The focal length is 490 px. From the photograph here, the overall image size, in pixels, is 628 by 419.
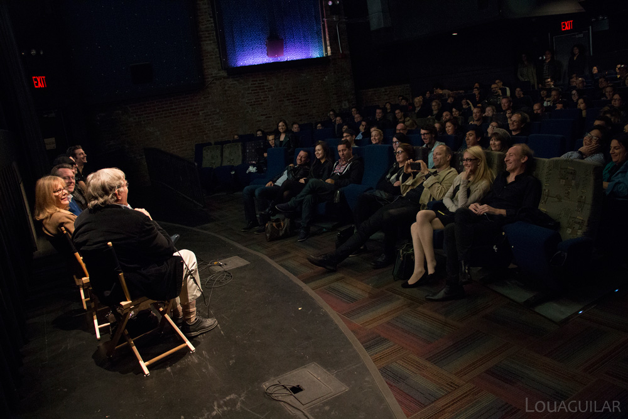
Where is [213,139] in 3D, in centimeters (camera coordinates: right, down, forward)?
(-230, -159, 1110)

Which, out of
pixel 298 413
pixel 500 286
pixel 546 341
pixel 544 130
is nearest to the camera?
pixel 298 413

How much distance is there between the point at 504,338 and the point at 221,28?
31.3 feet

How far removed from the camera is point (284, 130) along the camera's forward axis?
8.41m

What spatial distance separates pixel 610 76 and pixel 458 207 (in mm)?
8176

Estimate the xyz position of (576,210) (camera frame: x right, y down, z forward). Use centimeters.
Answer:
(169, 0, 314)

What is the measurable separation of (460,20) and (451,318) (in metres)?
8.73

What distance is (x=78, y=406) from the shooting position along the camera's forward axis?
2.56 meters

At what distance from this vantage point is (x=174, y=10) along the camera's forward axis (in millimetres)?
10242

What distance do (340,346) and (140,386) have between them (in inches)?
45.3

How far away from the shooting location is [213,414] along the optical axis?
2.38 m

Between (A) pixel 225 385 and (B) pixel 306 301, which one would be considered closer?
(A) pixel 225 385

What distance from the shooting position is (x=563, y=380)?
238 centimetres

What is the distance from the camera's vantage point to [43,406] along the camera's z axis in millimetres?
2588

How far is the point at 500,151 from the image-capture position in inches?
159

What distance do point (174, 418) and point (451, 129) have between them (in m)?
4.47

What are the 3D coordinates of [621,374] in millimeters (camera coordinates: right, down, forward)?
(1500, 803, 2375)

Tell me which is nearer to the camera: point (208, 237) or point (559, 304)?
point (559, 304)

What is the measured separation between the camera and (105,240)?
2.68m

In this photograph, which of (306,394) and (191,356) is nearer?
(306,394)

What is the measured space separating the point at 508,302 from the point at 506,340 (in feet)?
1.67

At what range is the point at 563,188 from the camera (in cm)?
325

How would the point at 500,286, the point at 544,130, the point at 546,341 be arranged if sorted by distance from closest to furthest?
the point at 546,341
the point at 500,286
the point at 544,130
